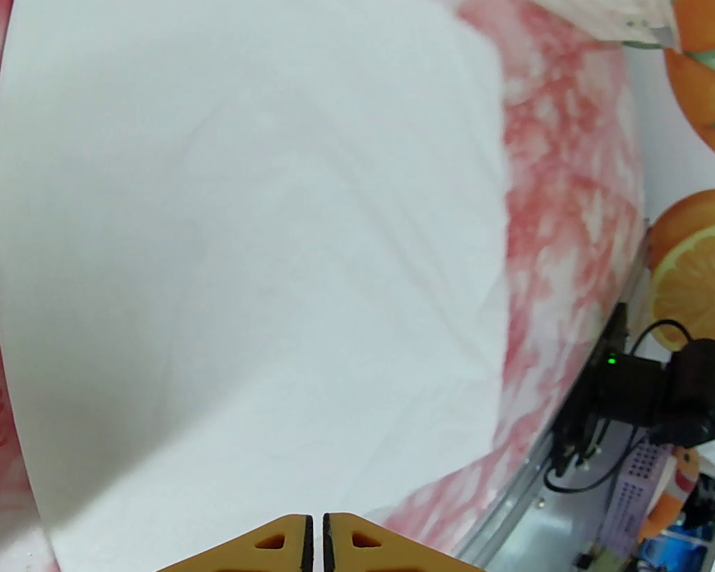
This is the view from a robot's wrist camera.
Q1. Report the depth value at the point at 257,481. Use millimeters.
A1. 129 mm

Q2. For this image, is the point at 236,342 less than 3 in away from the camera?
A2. no

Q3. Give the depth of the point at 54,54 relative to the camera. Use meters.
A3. 0.075 m

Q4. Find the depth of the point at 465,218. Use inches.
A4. 7.4 in

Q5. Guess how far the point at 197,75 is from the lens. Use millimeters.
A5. 101 mm

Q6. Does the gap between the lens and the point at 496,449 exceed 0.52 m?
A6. no

